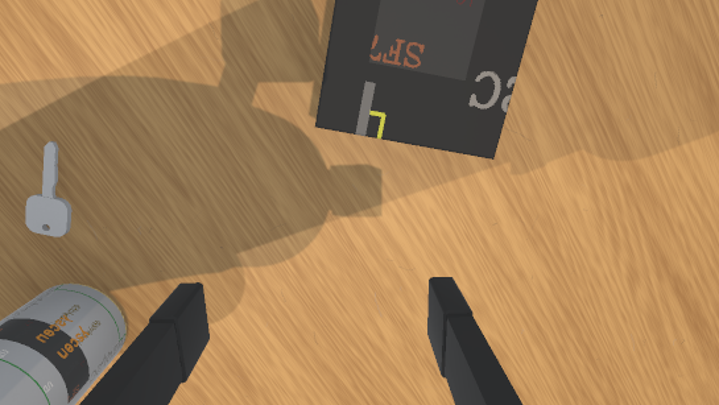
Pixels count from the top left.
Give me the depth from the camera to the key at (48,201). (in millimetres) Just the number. 199
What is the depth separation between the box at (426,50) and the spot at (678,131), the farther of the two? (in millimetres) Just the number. 58
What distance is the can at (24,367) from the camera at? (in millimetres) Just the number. 156
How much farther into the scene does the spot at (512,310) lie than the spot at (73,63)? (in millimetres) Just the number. 51
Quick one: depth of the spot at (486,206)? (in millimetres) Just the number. 218
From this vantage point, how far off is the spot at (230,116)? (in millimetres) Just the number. 196
